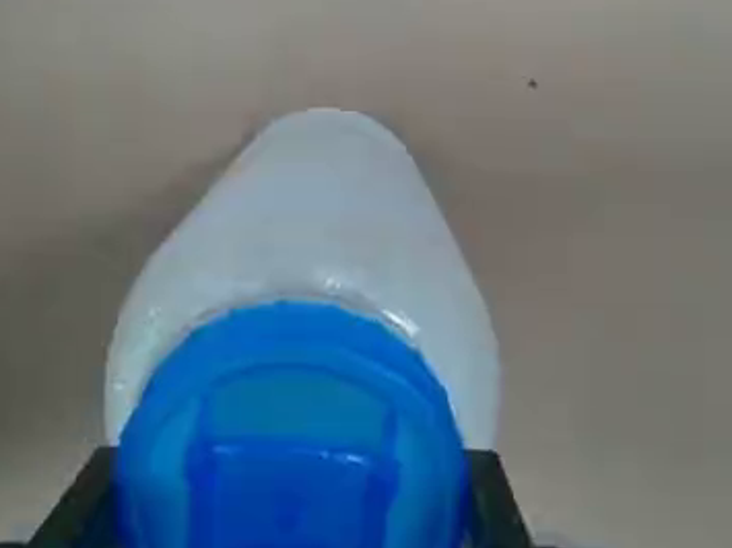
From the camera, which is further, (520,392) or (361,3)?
(520,392)

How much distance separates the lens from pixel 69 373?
1.327 ft

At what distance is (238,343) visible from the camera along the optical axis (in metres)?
0.14

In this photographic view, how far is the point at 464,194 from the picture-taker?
377 mm

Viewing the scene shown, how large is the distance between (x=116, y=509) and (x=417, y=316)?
68 mm

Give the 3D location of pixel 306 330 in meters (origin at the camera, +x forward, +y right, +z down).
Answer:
(0.142, -0.011, 0.010)

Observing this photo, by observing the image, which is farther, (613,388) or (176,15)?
(613,388)

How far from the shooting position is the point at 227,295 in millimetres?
162

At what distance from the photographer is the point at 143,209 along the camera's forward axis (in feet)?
1.24

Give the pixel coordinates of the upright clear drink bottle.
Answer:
(310, 223)

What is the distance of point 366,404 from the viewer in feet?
0.44

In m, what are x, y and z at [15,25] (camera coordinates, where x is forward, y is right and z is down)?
(0.346, -0.157, -0.111)

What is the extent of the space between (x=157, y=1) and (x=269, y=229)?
0.21m

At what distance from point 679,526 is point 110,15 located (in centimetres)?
38.9

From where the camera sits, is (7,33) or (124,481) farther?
(7,33)

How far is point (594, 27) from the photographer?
353 millimetres

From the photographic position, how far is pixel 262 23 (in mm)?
349

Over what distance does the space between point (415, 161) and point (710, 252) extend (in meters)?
0.15
